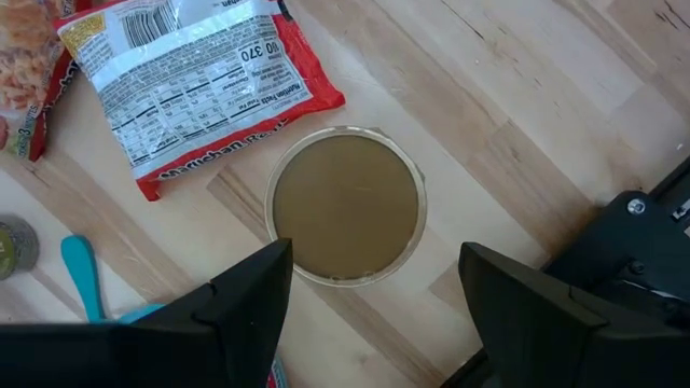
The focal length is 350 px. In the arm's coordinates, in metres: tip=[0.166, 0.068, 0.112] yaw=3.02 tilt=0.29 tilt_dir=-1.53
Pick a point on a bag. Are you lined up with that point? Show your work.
Bag: at (202, 69)
Where the gripper would land: (377, 244)
Offset right in the image ≈ -0.092 m
Offset up in the image ≈ 0.080 m
Image right, in the arm's axes = (cos(yaw), sin(yaw)) = (cos(3.02), sin(3.02)) = (-0.993, 0.121)
Image up, in the arm's axes = (-sin(yaw), cos(yaw)) = (-0.121, -0.993)
Move = offset right × image right + offset up × image up = -0.092 × (-0.993, 0.121) + 0.080 × (-0.121, -0.993) = (0.082, -0.091) m
Goal = tip + move = (0.166, 0.068) + (0.082, -0.091) = (0.248, -0.023) m
Distance to move = √(0.082² + (-0.091)²) = 0.122 m
Lined up (within 0.02 m)? 0.122 ≥ 0.02, so no
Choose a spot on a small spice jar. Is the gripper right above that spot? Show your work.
Small spice jar: at (17, 235)
Where the gripper would land: (377, 244)
Offset right in the image ≈ -0.234 m
Offset up in the image ≈ -0.019 m, ignoring height (the point only appears above the landing spot because of the viewpoint)
Image right, in the arm's axes = (cos(yaw), sin(yaw)) = (cos(3.02), sin(3.02)) = (-0.993, 0.121)
Image up, in the arm's axes = (-sin(yaw), cos(yaw)) = (-0.121, -0.993)
Move = offset right × image right + offset up × image up = -0.234 × (-0.993, 0.121) + (-0.019) × (-0.121, -0.993) = (0.235, -0.009) m
Goal = tip + move = (0.166, 0.068) + (0.235, -0.009) = (0.401, 0.059) m
Distance to move = √(0.235² + (-0.009)²) = 0.235 m
Lined up (within 0.02 m)? 0.235 ≥ 0.02, so no
